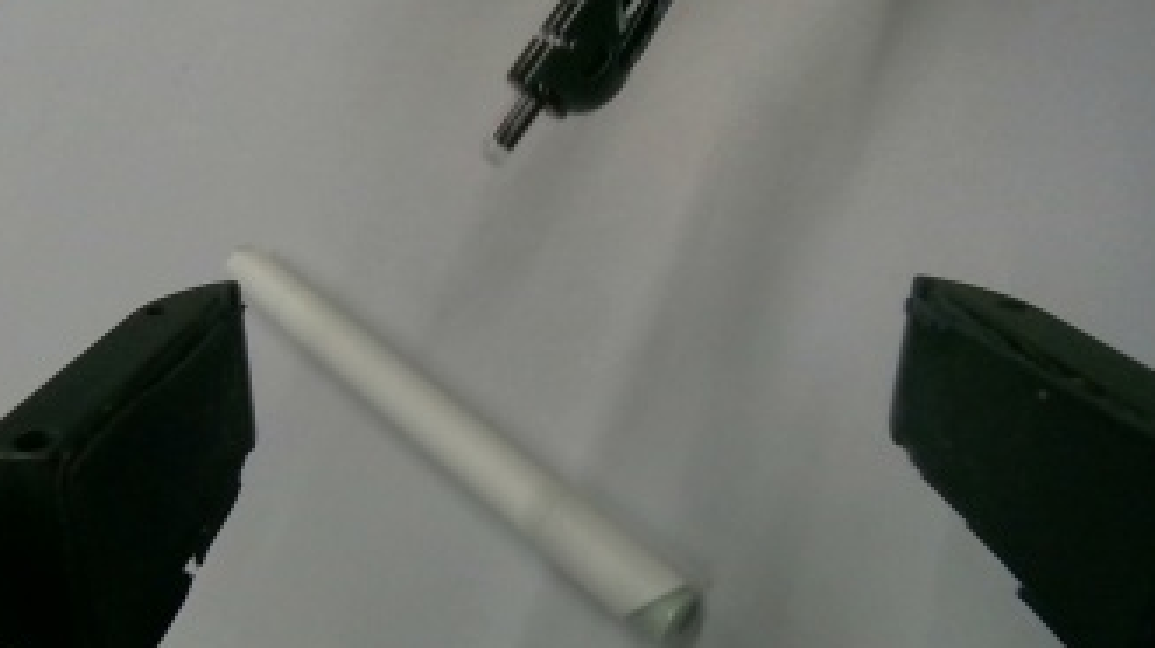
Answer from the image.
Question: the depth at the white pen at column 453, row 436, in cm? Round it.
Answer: 16

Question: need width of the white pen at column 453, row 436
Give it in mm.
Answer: 13

